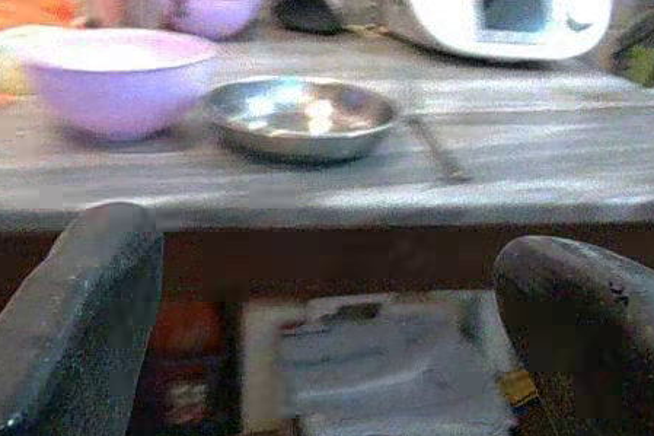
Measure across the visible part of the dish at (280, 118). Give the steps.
Physical size ≈ 13.5 cm
Edge pixels: (207, 112), (390, 128)
Apparent size = √((390 - 207)² + (128 - 112)²) = 184 px
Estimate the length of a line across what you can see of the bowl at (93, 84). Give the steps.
Physical size ≈ 12.9 cm
Edge pixels: (29, 84), (210, 84)
Apparent size = 210 - 29 = 181 px
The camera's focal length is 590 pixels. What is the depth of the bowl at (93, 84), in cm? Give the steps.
Distance = focal length × physical size / apparent size = 590 × 12.9 / 181 = 42.0 cm
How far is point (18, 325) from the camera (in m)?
0.07
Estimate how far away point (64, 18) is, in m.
0.80
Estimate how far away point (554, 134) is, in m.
0.53
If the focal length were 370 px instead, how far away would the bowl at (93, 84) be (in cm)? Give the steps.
Distance = focal length × physical size / apparent size = 370 × 12.9 / 181 = 26.4 cm
